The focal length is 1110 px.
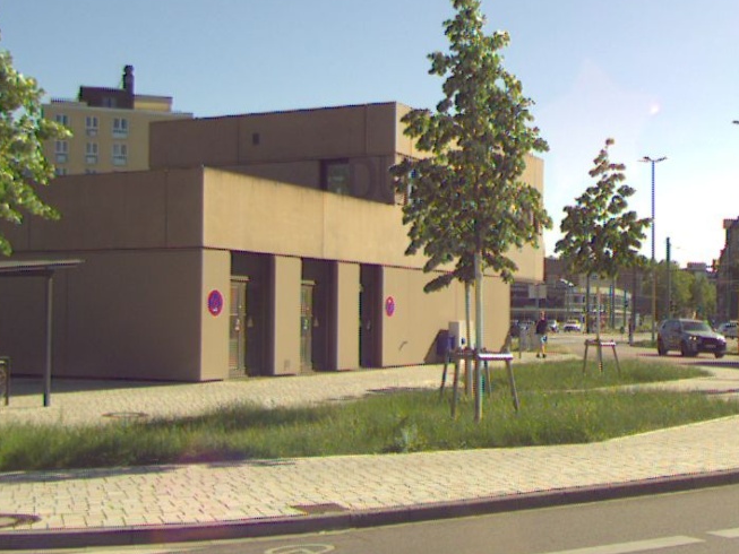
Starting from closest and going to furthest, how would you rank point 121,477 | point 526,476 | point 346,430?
point 526,476
point 121,477
point 346,430

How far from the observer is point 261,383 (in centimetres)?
2300

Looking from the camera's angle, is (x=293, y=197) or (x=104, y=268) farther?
(x=293, y=197)

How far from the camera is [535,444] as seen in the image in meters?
12.0

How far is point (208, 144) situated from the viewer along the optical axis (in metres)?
35.8

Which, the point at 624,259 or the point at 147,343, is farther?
the point at 624,259

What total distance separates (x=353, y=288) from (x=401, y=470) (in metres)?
20.7

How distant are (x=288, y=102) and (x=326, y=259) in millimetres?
6773

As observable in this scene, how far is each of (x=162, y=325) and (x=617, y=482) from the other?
16908mm

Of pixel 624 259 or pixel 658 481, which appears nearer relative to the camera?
pixel 658 481

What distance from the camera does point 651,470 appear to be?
976 centimetres

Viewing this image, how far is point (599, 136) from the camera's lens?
89.4ft

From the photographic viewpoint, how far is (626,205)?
26.9 meters

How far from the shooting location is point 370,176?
33067mm

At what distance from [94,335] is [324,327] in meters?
6.47

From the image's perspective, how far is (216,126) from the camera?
35.7 metres

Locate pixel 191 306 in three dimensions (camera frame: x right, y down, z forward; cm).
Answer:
(-384, 64, 2466)

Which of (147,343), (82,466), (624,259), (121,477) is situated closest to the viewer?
(121,477)

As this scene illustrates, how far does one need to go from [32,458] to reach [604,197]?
18.4 m

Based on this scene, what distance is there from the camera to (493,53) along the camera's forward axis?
14812mm

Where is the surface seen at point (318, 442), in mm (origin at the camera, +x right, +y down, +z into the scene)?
(-562, 1817, 12747)

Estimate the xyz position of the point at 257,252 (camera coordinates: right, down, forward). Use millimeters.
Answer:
(-2695, -566, 27288)

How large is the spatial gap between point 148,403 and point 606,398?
808 centimetres
